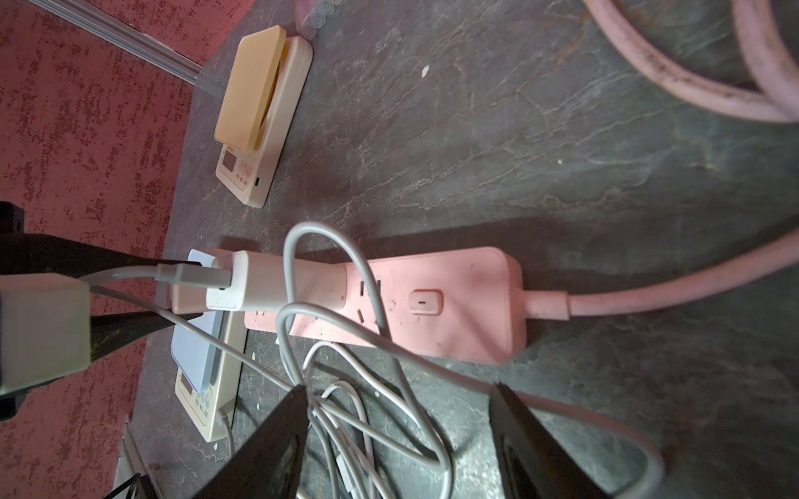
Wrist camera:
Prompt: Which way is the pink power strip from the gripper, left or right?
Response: Right!

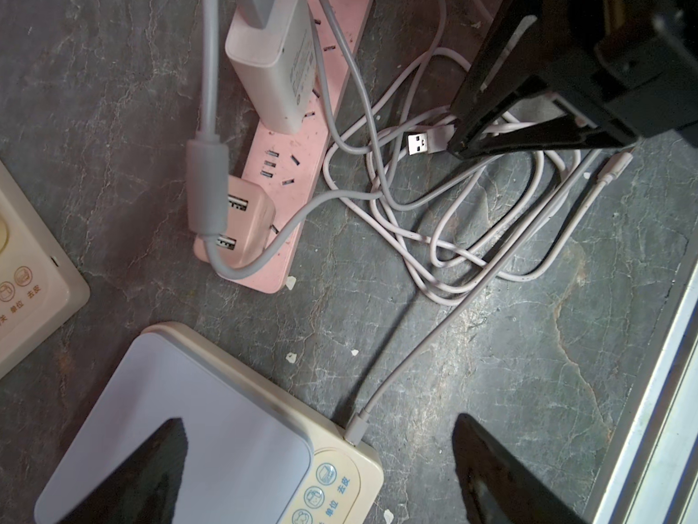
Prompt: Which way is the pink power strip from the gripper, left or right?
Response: Left!

